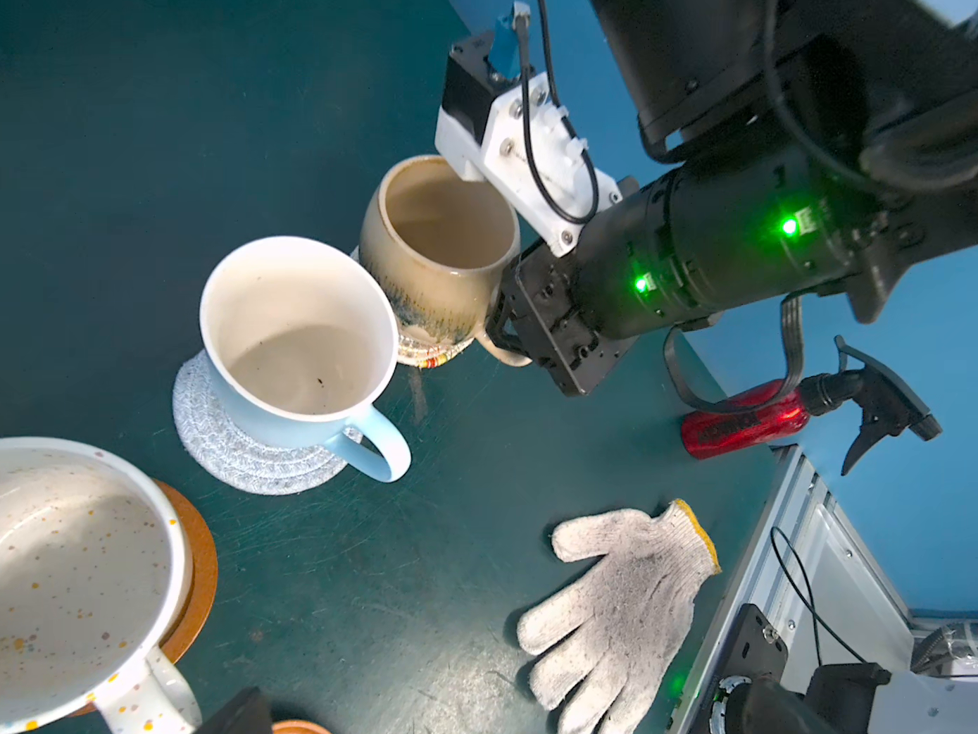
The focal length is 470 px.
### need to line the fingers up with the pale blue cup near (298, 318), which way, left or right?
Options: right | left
left

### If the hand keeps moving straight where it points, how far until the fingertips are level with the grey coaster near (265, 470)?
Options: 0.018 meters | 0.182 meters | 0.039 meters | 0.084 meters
0.182 meters

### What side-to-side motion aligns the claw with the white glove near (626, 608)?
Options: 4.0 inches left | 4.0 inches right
4.0 inches right

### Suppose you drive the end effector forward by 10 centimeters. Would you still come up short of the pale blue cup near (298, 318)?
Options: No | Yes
Yes

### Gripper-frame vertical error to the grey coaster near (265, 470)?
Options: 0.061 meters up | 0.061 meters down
0.061 meters down

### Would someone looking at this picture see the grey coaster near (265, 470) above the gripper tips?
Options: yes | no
yes

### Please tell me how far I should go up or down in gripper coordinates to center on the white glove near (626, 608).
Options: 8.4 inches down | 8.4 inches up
8.4 inches down

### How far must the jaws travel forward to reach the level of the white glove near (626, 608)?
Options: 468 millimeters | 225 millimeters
225 millimeters

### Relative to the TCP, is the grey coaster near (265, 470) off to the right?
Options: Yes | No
No

